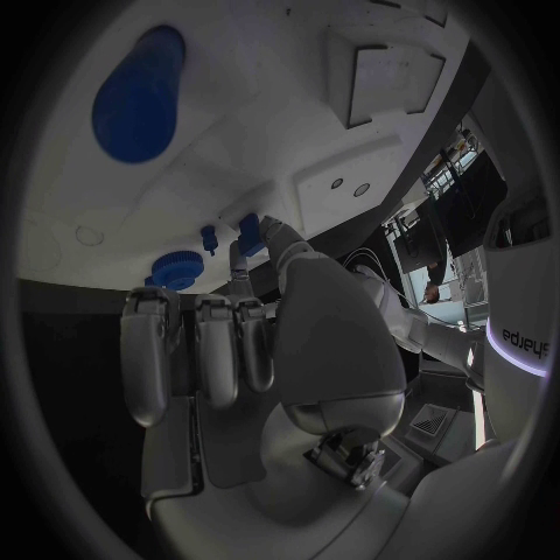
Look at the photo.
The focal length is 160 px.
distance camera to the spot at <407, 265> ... 121.7 cm.
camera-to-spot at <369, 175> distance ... 14.2 cm.
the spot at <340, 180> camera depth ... 13.4 cm.
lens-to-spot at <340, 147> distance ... 10.3 cm.
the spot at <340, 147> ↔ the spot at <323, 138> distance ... 2.1 cm.
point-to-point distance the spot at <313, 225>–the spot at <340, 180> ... 8.4 cm.
